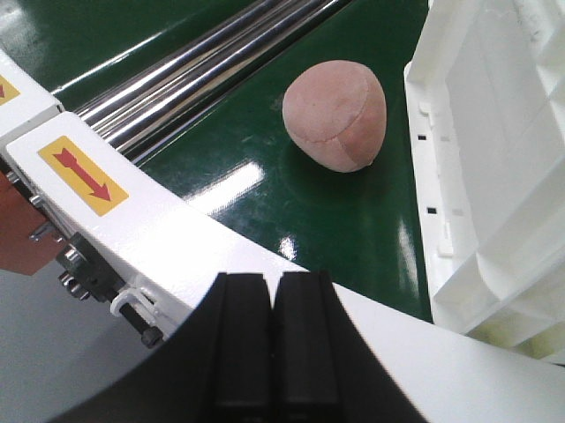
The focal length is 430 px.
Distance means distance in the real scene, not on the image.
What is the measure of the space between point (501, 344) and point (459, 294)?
36 millimetres

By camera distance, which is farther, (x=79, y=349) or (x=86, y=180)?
(x=79, y=349)

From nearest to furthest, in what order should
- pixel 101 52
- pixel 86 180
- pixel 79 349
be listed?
pixel 86 180, pixel 101 52, pixel 79 349

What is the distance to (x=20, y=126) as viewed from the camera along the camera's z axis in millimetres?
358

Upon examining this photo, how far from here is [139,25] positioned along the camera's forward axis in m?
0.490

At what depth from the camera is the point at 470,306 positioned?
27.6cm

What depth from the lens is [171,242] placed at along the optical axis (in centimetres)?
29.9

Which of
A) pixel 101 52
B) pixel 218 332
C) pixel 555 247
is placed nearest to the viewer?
pixel 218 332

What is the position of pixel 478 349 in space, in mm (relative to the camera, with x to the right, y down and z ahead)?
(119, 90, 253)

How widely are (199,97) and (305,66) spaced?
11.6 cm

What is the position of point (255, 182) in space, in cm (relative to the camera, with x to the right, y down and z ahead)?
(-1.3, -0.9, 37.5)

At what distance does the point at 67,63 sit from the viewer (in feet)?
1.528

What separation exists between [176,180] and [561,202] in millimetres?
282

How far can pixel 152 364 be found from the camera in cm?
7.5

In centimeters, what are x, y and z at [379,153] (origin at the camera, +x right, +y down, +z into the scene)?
(9.5, -3.5, 38.4)

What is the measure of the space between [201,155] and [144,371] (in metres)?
0.331

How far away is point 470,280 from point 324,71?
0.602 ft

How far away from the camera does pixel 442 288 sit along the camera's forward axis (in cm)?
29.0

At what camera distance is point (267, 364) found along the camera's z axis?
7.9 centimetres

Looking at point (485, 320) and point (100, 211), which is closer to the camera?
point (485, 320)

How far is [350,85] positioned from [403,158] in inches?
3.65

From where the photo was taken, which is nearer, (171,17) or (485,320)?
(485,320)

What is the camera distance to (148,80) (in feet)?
1.453
